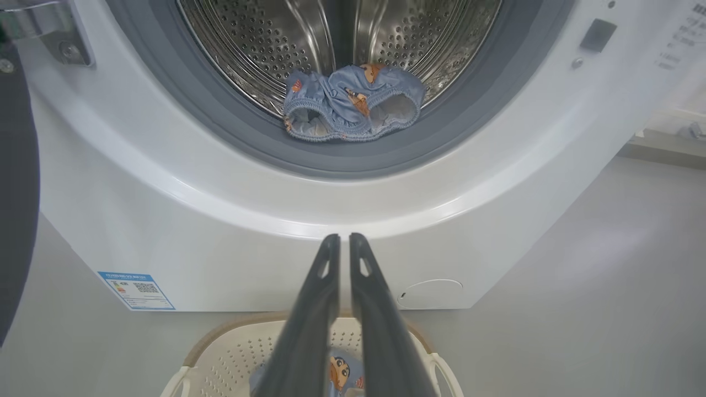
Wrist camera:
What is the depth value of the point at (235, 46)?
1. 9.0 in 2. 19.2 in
2. 19.2 in
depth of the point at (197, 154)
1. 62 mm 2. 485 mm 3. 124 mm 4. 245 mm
4. 245 mm
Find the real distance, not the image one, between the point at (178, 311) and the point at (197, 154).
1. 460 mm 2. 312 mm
2. 312 mm
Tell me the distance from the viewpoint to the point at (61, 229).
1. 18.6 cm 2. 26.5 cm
2. 26.5 cm
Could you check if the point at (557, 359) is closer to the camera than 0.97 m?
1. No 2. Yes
2. Yes
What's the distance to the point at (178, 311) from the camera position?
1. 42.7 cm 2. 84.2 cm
1. 42.7 cm
